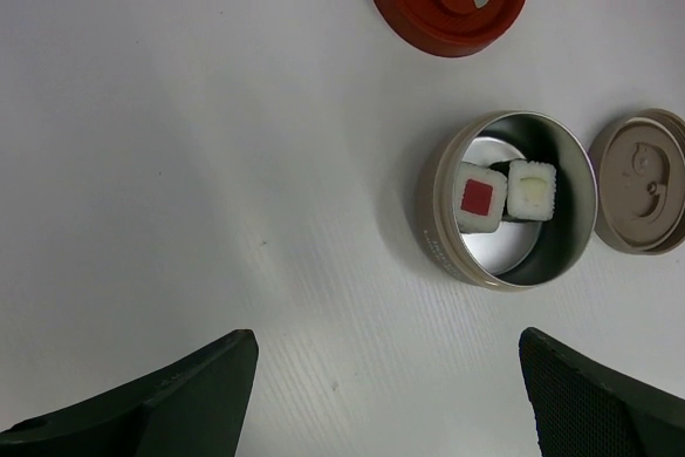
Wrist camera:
- the brown lid located at [646, 157] z-depth (centimetres): 37.5
- required lateral move for the red lid located at [446, 28]: right
- lens-to-red lid located at [446, 28] distance (centimetres): 29.8
- sideways offset of the brown lid located at [646, 157] from fingertips (centimetres; positive means right): 21.7
- L/R of the sushi roll located at [480, 192] w.r.t. gripper: right
- the sushi roll located at [480, 192] depth value (centimetres): 29.6
